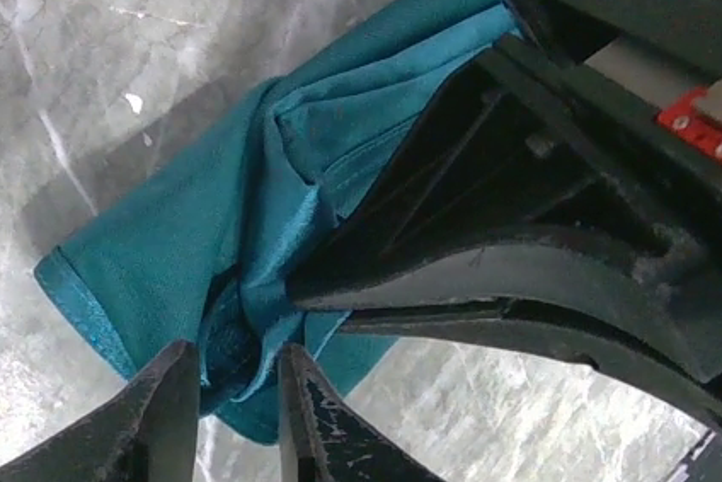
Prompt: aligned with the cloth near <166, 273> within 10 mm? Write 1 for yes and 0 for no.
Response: 0

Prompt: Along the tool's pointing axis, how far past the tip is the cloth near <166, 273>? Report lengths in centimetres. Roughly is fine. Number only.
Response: 4

